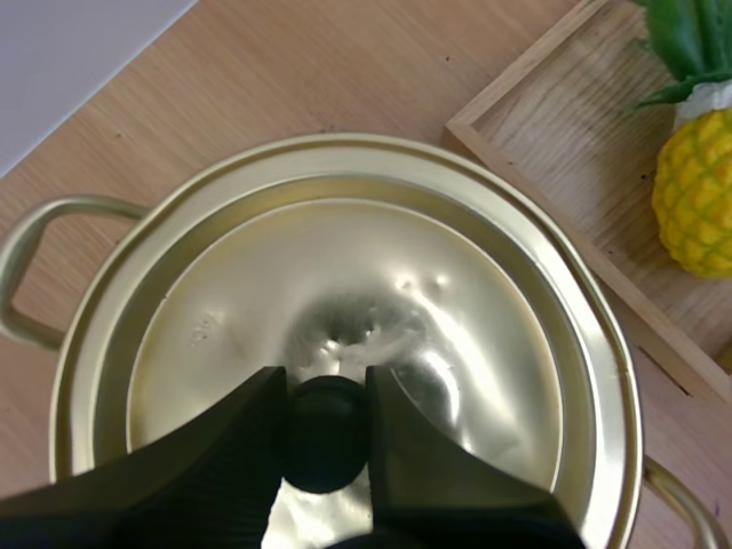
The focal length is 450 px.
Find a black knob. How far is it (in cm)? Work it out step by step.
Location: (325, 432)
Edges: (324, 376), (324, 493)
Size in pixels = 493 - 376 = 117 px
Physical size ≈ 3.0 cm
Depth = focal length × physical size / size in pixels = 450 × 3.0 / 117 = 11.5 cm
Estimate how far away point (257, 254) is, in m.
0.147
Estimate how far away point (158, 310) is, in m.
0.156
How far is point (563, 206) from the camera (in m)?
0.213
